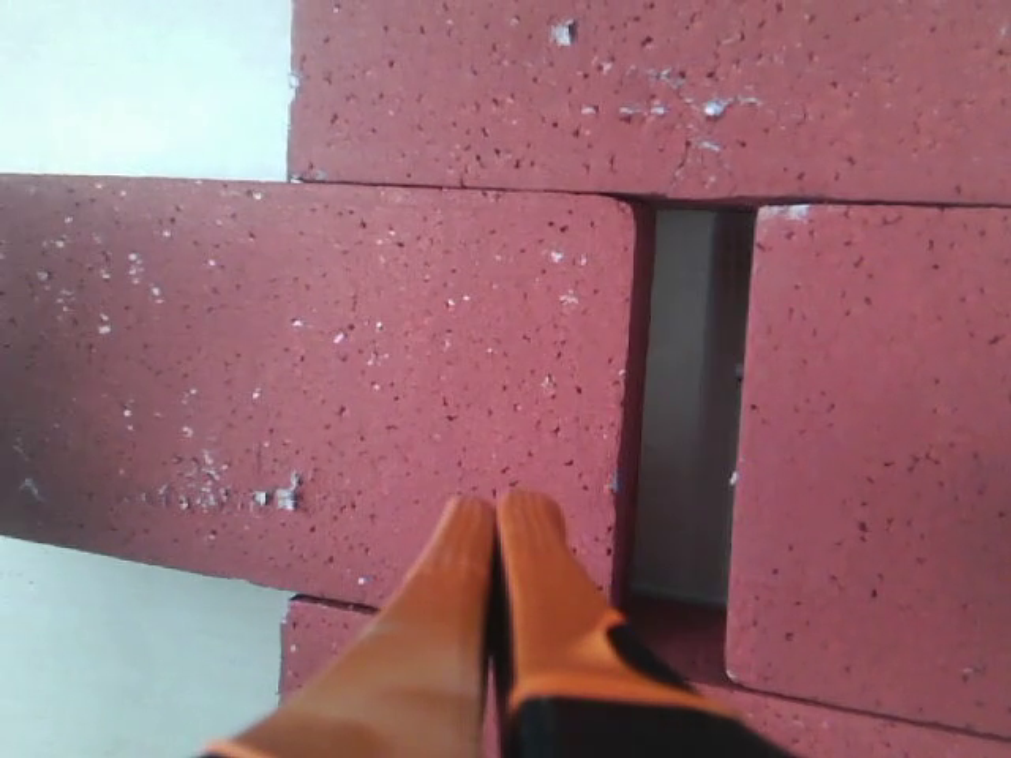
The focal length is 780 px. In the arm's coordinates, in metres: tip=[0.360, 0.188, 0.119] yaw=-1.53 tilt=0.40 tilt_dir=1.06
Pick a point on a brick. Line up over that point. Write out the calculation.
Brick: pixel (872, 559)
Where the gripper would land: (607, 423)
Offset right in the picture ≈ 0.064 m
Offset up in the picture ≈ -0.026 m
Picture right, in the arm's axes = (cos(yaw), sin(yaw)) = (cos(-1.53), sin(-1.53)) = (0.041, -0.999)
Picture up, in the arm's axes = (-sin(yaw), cos(yaw)) = (0.999, 0.041)
Move = offset right × picture right + offset up × picture up = 0.064 × (0.041, -0.999) + (-0.026) × (0.999, 0.041) = (-0.023, -0.065) m
Goal = tip + move = (0.360, 0.188) + (-0.023, -0.065) = (0.337, 0.123) m
Length of the move = √((-0.023)² + (-0.065)²) = 0.069 m
Already lined up (within 0.02 m)? 0.069 ≥ 0.02, so no
